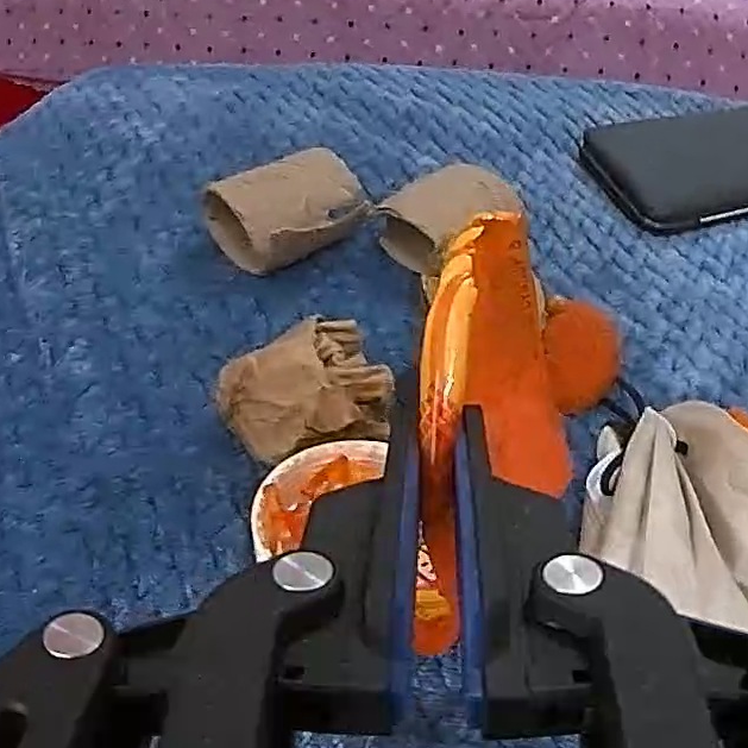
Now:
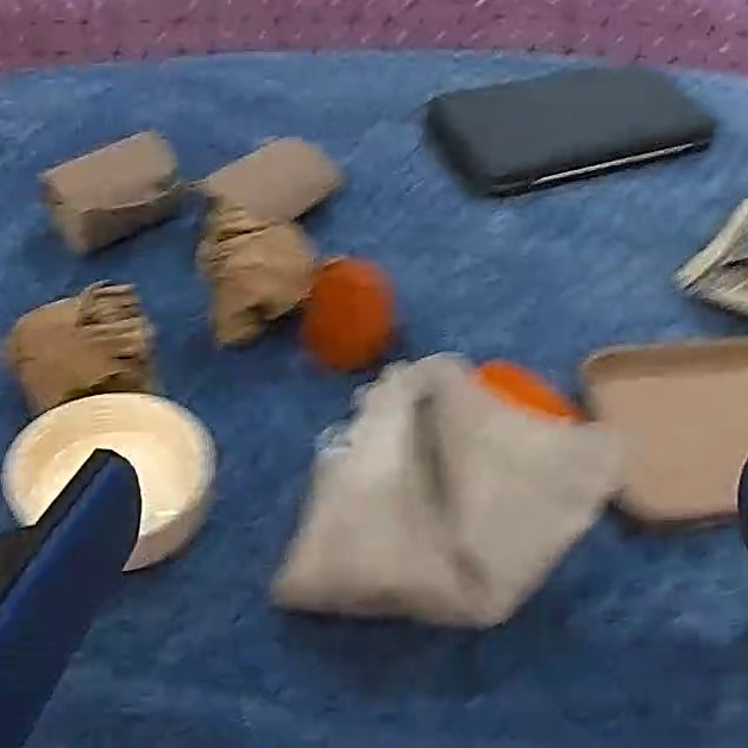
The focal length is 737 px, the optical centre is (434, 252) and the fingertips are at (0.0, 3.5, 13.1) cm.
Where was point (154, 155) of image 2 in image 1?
[333, 174]
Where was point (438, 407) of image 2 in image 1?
[700, 451]
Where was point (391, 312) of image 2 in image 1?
[619, 353]
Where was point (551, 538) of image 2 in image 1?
out of view
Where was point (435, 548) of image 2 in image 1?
[726, 586]
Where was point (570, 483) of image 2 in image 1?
out of view
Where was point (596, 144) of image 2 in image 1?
out of view
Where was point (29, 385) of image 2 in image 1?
[255, 429]
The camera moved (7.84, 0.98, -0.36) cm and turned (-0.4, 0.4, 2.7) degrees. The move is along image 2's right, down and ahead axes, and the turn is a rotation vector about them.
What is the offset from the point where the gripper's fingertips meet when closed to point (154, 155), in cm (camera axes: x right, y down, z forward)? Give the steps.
Same point in image 1: (333, 174)
Lens distortion: too large to triangulate
Depth ~ 30.2 cm
Right of the camera ~ -12.2 cm
Down from the camera ~ -4.2 cm
Offset = (right, down, depth) - fingertips = (-12.2, -4.2, 30.2) - (0.0, 3.5, 13.1) = (-12.2, -7.7, 17.1) cm
Would the fingertips close on that exact spot? no
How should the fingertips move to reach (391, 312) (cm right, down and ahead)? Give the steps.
Same point in image 1: (619, 353)
Lens distortion: small
With the camera's turn undone = (619, 353) rotated by (0.4, -0.4, -2.7) degrees = (618, 339)
Parallax in x = 618 - 391 = 227 px
Pixels from centre = 618 - 434 = 184 px
Depth = (focal length * move right - pixels from centre * move ahead) / parallax = (737 * 7.84 - 184 * (-0.36)) / 227 = (5778.08 - (-66.24)) / 227 = 5844.32 / 227 = 25.7 cm
Right of the camera = (x - centre x) * depth / focal length = (391 - 434) * 25.7 / 737 = -1.5 cm
Down from the camera = (y - centre y) * depth / focal length = (312 - 252) * 25.7 / 737 = 2.1 cm
Offset = (right, down, depth) - fingertips = (-1.5, 2.1, 25.7) - (0.0, 3.5, 13.1) = (-1.5, -1.4, 12.6) cm
Would the fingertips close on that exact spot? no
